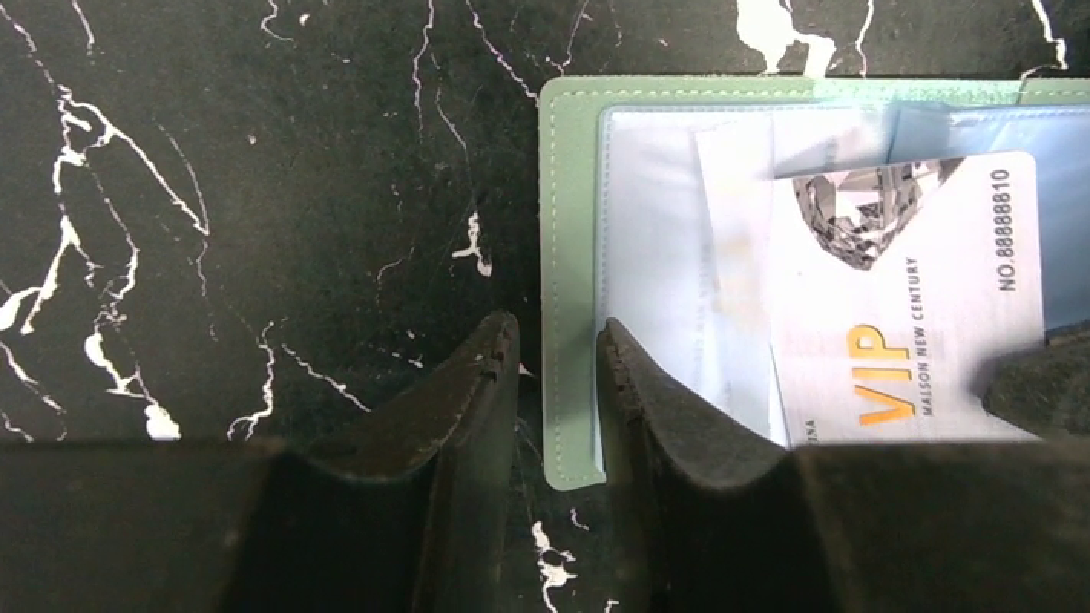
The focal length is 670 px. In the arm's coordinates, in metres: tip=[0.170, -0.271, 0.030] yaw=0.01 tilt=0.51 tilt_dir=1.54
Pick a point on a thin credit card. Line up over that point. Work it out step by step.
Thin credit card: at (903, 259)
Where the gripper would land: (553, 311)
Error right in the picture ≈ 0.071 m
Error up in the picture ≈ 0.020 m
Picture right, in the arm's axes = (cos(yaw), sin(yaw)) = (cos(0.01), sin(0.01)) = (1.000, 0.010)
Picture up, in the arm's axes = (-sin(yaw), cos(yaw)) = (-0.010, 1.000)
Move = error right · picture right + error up · picture up = 0.071 · (1.000, 0.010) + 0.020 · (-0.010, 1.000) = (0.071, 0.021) m
Goal = tip + move = (0.170, -0.271) + (0.071, 0.021) = (0.241, -0.250) m
Distance to move = √(0.071² + 0.021²) = 0.074 m
Lined up already (within 0.02 m)? 0.074 ≥ 0.02, so no
